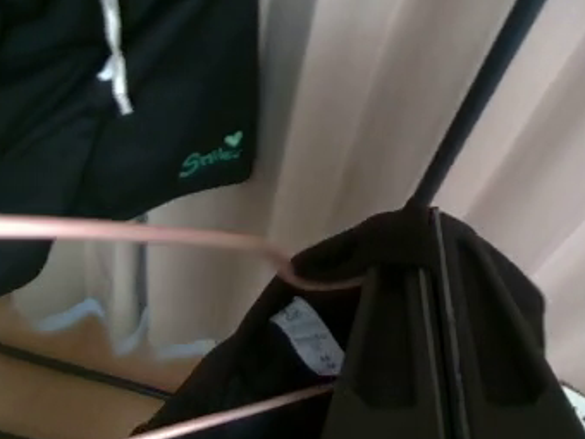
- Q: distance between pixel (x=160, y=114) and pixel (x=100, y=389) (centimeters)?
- Around 83.7 cm.
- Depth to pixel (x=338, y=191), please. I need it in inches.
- Estimated at 35.5 in.
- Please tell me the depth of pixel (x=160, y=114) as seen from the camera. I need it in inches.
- I'd estimate 25.9 in.
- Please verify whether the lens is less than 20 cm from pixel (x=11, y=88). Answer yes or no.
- No
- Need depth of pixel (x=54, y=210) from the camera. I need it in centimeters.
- It's about 65.5 cm away.
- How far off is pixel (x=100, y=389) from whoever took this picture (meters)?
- Depth: 1.280 m.
